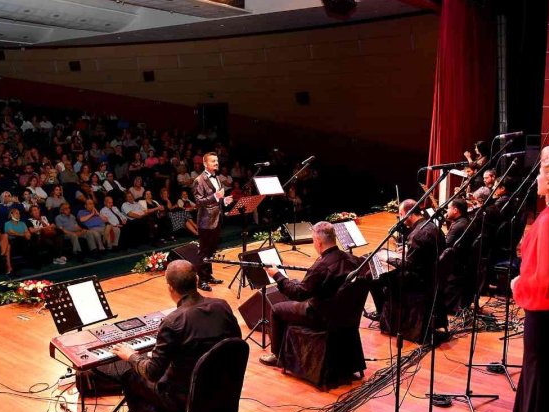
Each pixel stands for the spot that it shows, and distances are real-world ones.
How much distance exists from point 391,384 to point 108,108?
14.7 metres

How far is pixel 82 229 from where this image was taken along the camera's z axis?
8.87 metres

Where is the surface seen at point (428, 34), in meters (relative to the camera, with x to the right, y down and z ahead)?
(2.87, -3.20, 11.56)

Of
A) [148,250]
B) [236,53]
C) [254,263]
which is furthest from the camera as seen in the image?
[236,53]

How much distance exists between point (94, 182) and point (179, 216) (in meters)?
1.47

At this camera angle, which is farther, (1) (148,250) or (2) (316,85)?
(2) (316,85)

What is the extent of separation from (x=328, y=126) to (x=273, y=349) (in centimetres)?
977

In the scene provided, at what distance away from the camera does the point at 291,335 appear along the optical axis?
173 inches

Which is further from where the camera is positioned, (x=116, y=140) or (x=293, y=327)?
(x=116, y=140)

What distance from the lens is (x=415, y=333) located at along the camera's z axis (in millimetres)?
5034

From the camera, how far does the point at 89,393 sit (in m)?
4.15

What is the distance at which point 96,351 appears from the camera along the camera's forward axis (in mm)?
3343

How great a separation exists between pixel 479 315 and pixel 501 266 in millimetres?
861

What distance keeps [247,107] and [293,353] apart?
37.2 feet

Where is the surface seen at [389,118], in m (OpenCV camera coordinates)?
(2.40, -1.83, 12.95)

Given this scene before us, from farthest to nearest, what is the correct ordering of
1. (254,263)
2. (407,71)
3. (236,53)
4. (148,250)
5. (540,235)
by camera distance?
1. (236,53)
2. (407,71)
3. (148,250)
4. (254,263)
5. (540,235)

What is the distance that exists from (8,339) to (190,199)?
5.74 m

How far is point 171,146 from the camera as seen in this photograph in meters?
13.3

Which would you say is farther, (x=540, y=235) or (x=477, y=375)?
(x=477, y=375)

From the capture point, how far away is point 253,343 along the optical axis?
16.7ft

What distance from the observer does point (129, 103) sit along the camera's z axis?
55.8 feet

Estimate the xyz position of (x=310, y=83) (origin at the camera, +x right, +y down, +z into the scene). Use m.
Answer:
(0.80, -2.71, 13.74)

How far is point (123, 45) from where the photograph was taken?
52.9 feet
